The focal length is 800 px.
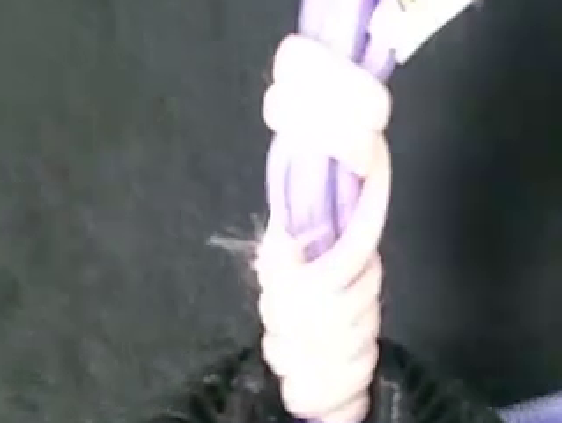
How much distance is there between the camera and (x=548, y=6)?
0.408ft

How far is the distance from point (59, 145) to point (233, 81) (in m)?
0.034

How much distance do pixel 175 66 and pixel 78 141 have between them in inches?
0.91

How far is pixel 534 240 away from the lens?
137mm

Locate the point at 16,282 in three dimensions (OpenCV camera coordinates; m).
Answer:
(-0.050, 0.014, 0.158)

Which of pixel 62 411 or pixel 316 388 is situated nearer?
pixel 316 388

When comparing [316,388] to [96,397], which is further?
[96,397]

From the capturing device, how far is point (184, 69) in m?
0.138

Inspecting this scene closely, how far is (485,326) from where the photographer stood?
0.472 ft

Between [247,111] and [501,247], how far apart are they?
5.0cm

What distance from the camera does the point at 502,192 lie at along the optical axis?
0.445 ft

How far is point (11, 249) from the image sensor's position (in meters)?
0.156

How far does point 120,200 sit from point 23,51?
2.9 cm

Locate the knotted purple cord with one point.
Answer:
[323, 258]

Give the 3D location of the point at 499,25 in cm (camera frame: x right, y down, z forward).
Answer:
(3.5, -3.0, 12.7)

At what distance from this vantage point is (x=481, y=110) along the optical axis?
0.132 metres

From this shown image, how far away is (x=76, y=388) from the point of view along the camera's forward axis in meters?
0.163
